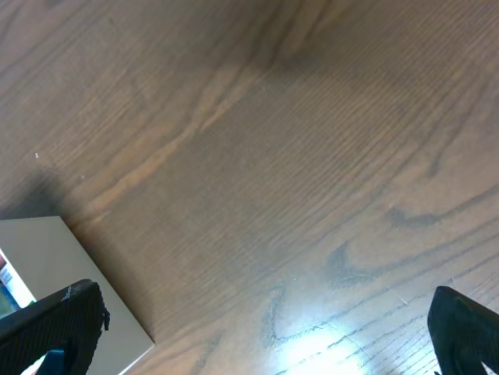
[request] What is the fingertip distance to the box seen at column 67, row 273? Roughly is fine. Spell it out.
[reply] thirty-three centimetres
